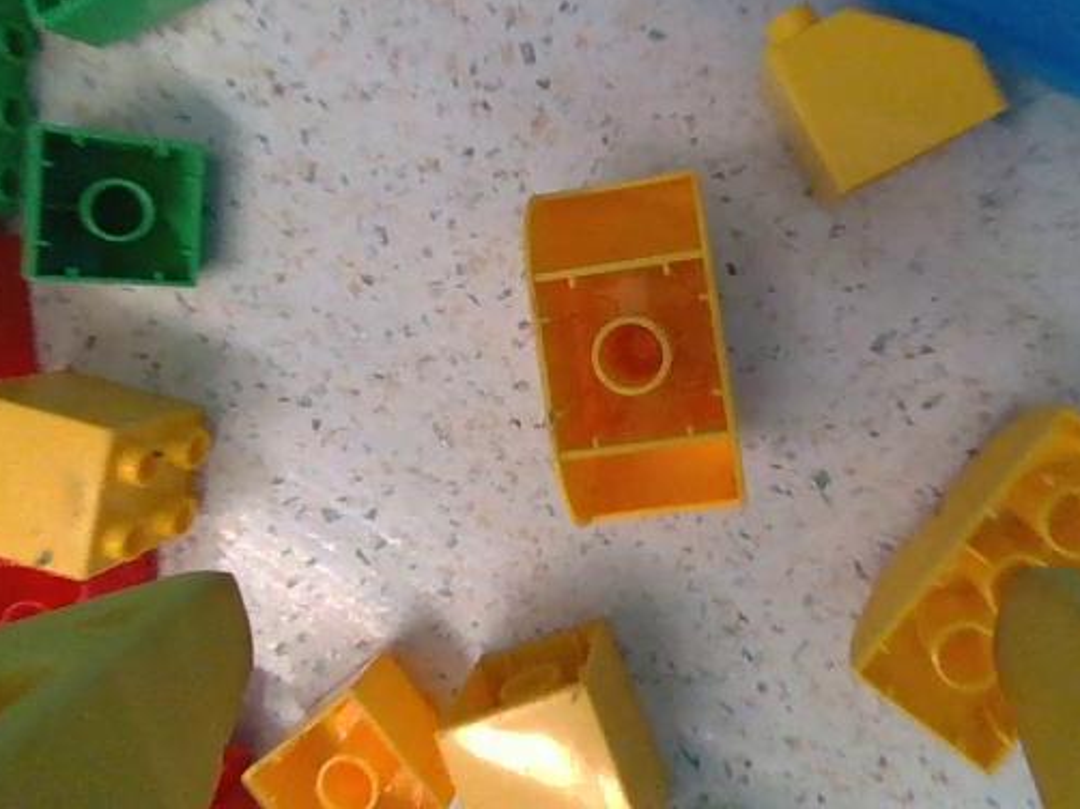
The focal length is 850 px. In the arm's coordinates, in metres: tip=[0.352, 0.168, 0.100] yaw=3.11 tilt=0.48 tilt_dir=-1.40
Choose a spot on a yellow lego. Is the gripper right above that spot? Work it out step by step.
Yellow lego: pixel (1050, 495)
Where the gripper would land: (655, 489)
Gap right in the picture: about 0.072 m
Gap up in the picture: about -0.001 m
Picture right, in the arm's axes = (cos(yaw), sin(yaw)) = (cos(3.11), sin(3.11)) = (-1.000, 0.032)
Picture up, in the arm's axes = (-sin(yaw), cos(yaw)) = (-0.032, -1.000)
Move = gap right * picture right + gap up * picture up = 0.072 * (-1.000, 0.032) + (-0.001) * (-0.032, -1.000) = (-0.072, 0.003) m
Target = tip + move = (0.352, 0.168) + (-0.072, 0.003) = (0.280, 0.171) m
Distance to move = sqrt((-0.072)^2 + 0.003^2) = 0.072 m
Lined up (within 0.02 m)? 0.072 >= 0.02, so no
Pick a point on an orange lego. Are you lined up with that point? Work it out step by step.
Orange lego: pixel (545, 732)
Where the gripper would land: (655, 489)
Gap right in the picture: about -0.021 m
Gap up in the picture: about -0.045 m
Picture right, in the arm's axes = (cos(yaw), sin(yaw)) = (cos(3.11), sin(3.11)) = (-1.000, 0.032)
Picture up, in the arm's axes = (-sin(yaw), cos(yaw)) = (-0.032, -1.000)
Move = gap right * picture right + gap up * picture up = -0.021 * (-1.000, 0.032) + (-0.045) * (-0.032, -1.000) = (0.022, 0.044) m
Target = tip + move = (0.352, 0.168) + (0.022, 0.044) = (0.374, 0.212) m
Distance to move = sqrt(0.022^2 + 0.044^2) = 0.049 m
Lined up (within 0.02 m)? 0.049 >= 0.02, so no
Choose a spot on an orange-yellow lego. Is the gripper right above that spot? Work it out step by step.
Orange-yellow lego: pixel (865, 89)
Where the gripper would land: (655, 489)
Gap right in the picture: about 0.038 m
Gap up in the picture: about 0.071 m
Picture right, in the arm's axes = (cos(yaw), sin(yaw)) = (cos(3.11), sin(3.11)) = (-1.000, 0.032)
Picture up, in the arm's axes = (-sin(yaw), cos(yaw)) = (-0.032, -1.000)
Move = gap right * picture right + gap up * picture up = 0.038 * (-1.000, 0.032) + 0.071 * (-0.032, -1.000) = (-0.040, -0.070) m
Target = tip + move = (0.352, 0.168) + (-0.040, -0.070) = (0.312, 0.098) m
Distance to move = sqrt((-0.040)^2 + (-0.070)^2) = 0.081 m
Lined up (within 0.02 m)? 0.081 >= 0.02, so no
